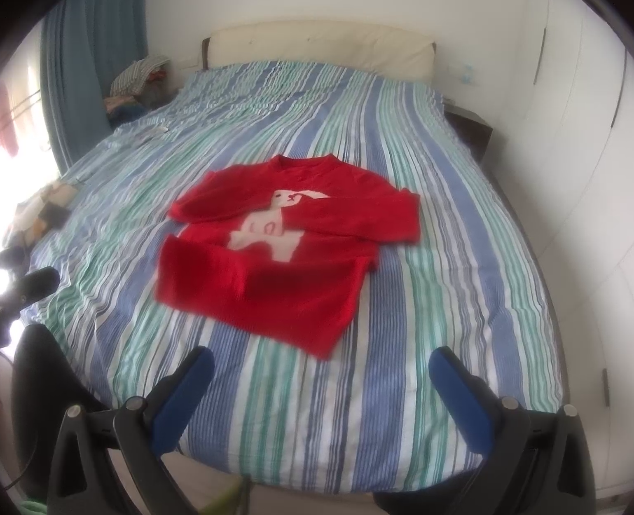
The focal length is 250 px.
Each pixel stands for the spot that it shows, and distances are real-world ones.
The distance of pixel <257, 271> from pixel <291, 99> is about 112.0 cm.
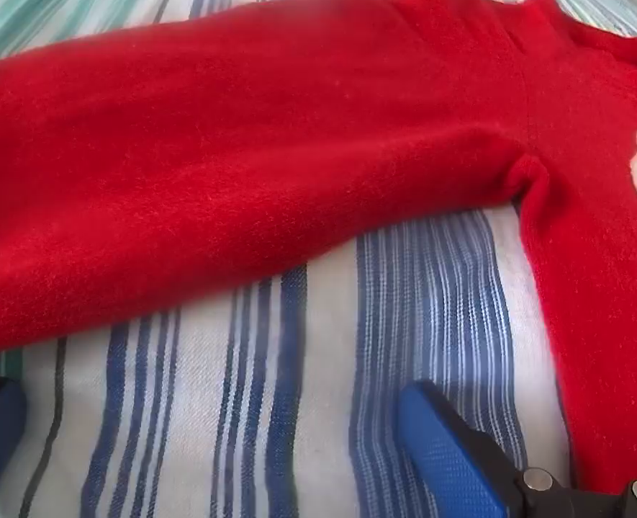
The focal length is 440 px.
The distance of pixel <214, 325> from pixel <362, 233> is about 4.6 cm.
